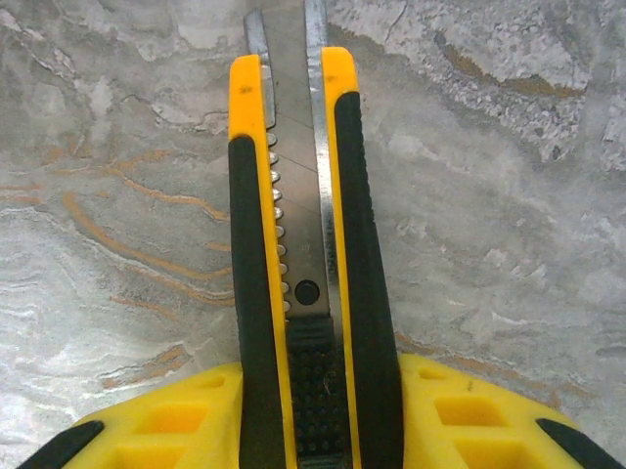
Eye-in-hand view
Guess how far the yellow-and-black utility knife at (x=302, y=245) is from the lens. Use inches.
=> The camera is 3.4 in from the yellow-and-black utility knife at (x=302, y=245).
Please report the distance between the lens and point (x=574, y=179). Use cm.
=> Roughly 9.6 cm from the viewpoint.
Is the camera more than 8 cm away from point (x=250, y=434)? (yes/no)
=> no
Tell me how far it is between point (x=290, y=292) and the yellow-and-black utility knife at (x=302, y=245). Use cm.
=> Just about 1.1 cm.
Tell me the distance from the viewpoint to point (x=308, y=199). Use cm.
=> Its depth is about 8.7 cm.
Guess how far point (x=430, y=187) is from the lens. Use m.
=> That's 0.097 m.
